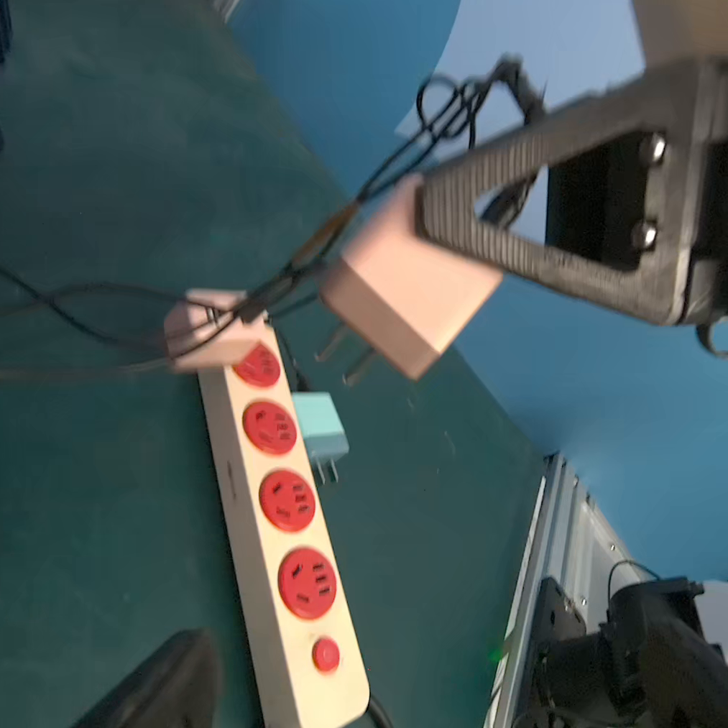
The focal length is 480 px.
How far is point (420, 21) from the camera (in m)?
0.51
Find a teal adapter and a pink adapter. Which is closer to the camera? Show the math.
Teal adapter: at (322, 432), depth ≈ 32.6 cm
Pink adapter: at (406, 294), depth ≈ 12.5 cm
Depths: 12.5 < 32.6
Closer: pink adapter
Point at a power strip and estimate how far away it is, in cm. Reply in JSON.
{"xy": [284, 509], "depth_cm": 27.1}
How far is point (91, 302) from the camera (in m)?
0.28
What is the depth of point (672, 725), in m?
0.09
